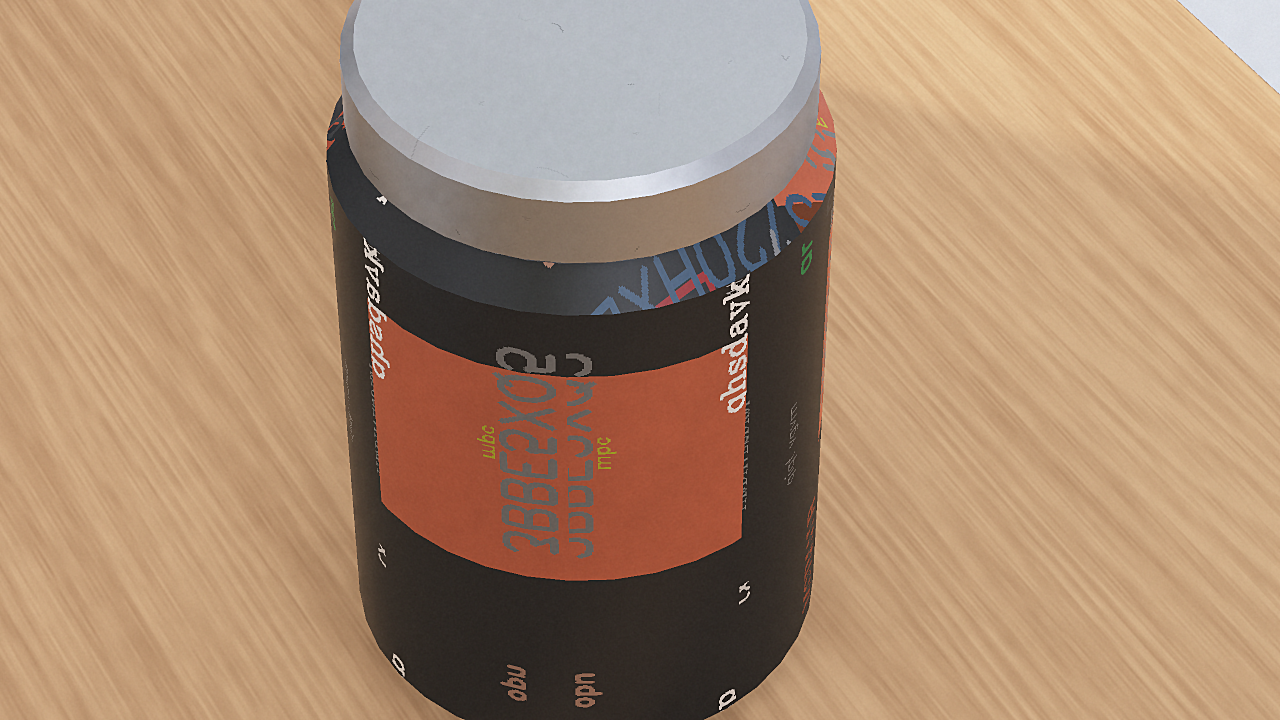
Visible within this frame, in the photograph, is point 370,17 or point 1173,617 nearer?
point 370,17

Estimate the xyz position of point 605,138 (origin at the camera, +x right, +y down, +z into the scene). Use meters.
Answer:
(-0.005, -0.030, 0.472)

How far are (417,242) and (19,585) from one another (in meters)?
0.126

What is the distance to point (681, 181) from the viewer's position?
468 millimetres

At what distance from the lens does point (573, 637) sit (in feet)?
1.714

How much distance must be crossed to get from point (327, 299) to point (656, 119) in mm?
159

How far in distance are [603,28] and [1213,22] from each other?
1.422 meters

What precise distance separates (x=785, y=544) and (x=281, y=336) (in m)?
0.122

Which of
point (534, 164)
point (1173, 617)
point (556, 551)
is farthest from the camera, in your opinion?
point (1173, 617)

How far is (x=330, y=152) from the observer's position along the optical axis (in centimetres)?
50.0

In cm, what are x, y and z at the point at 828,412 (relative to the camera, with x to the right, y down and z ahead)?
(3.2, 0.9, 60.1)

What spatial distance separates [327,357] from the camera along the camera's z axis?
24.03 inches

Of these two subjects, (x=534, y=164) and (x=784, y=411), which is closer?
(x=534, y=164)

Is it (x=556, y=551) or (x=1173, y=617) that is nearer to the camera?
(x=556, y=551)

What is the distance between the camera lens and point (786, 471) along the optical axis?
52.1cm

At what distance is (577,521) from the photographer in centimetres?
50.5

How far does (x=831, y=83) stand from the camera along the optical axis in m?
0.665

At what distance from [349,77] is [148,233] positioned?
15.9 centimetres

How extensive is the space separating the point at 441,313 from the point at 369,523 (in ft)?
0.202

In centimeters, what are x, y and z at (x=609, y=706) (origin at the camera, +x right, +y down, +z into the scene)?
(-0.5, 5.3, 53.4)

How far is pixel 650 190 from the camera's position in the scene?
46.7cm

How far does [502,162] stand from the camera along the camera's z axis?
469 millimetres

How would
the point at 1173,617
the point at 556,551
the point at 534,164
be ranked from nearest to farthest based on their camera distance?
the point at 534,164, the point at 556,551, the point at 1173,617
